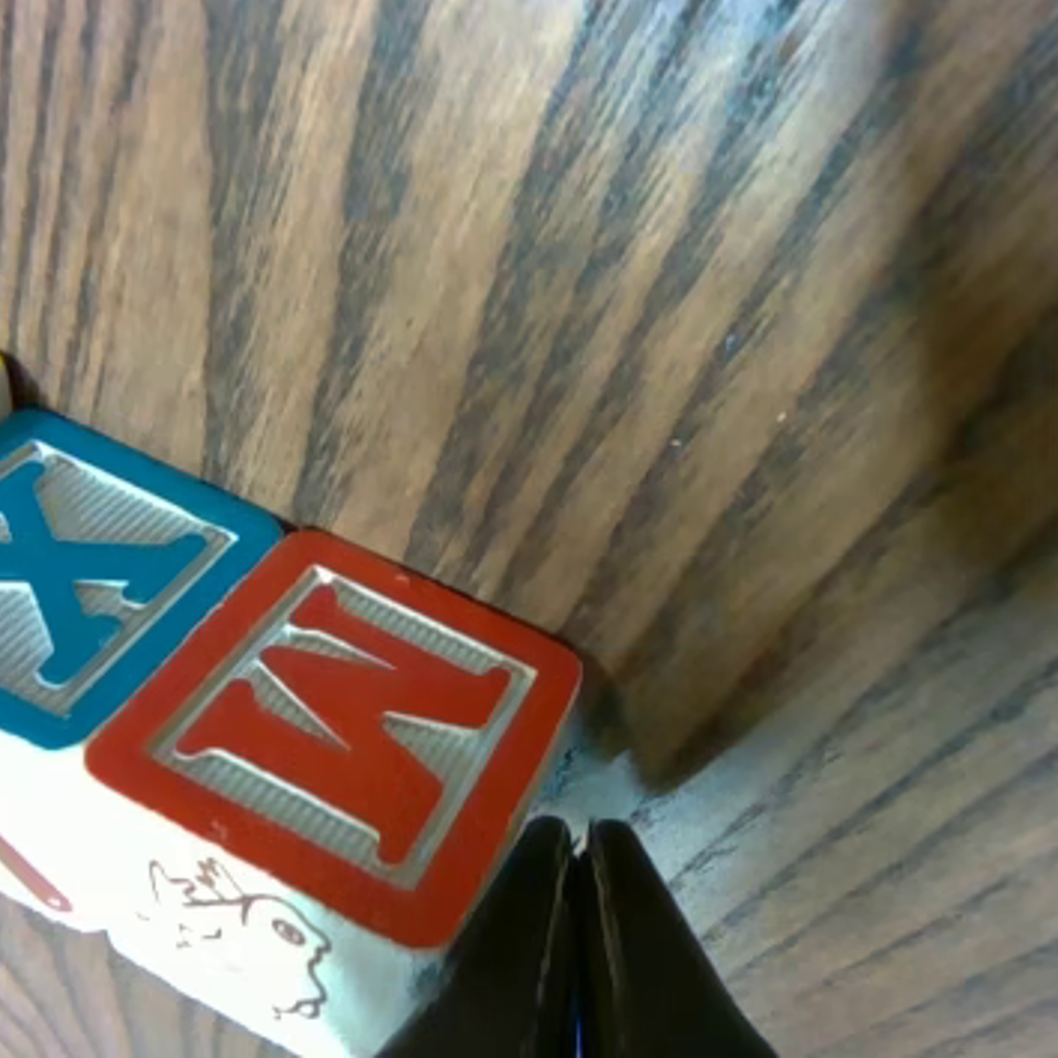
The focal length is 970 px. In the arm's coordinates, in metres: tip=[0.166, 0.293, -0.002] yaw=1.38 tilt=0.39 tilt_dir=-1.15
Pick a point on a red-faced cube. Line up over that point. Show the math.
Red-faced cube: at (333, 742)
Where the gripper would land: (595, 810)
Offset right in the picture ≈ -0.017 m
Offset up in the picture ≈ 0.024 m
Picture right, in the arm's axes = (cos(yaw), sin(yaw)) = (cos(1.38), sin(1.38)) = (0.190, 0.982)
Picture up, in the arm's axes = (-sin(yaw), cos(yaw)) = (-0.982, 0.190)
Move = offset right × picture right + offset up × picture up = -0.017 × (0.190, 0.982) + 0.024 × (-0.982, 0.190) = (-0.027, -0.012) m
Goal = tip + move = (0.166, 0.293) + (-0.027, -0.012) = (0.139, 0.281) m
Length of the move = √((-0.027)² + (-0.012)²) = 0.030 m
Lined up to begin with (within 0.02 m)? 0.030 ≥ 0.02, so no
